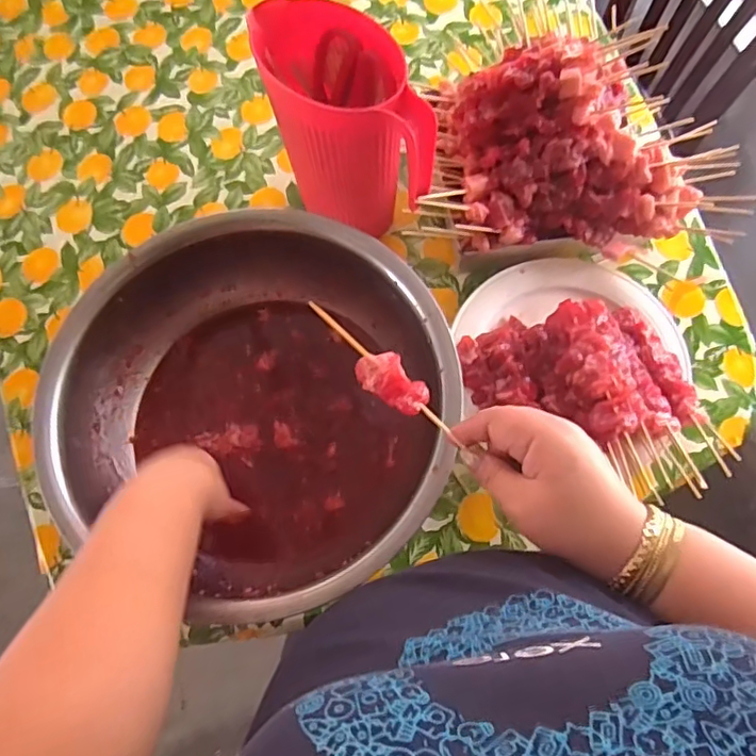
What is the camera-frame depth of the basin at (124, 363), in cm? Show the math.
Edges: (32, 415), (461, 415)
Real size parallel to the image plane ~ 41.4 cm
Apparent size = 461 - 32 = 429 px
Focal length ~ 610 px
Depth = focal length * real size / apparent size = 610 * 41.4 / 429 = 58.9 cm
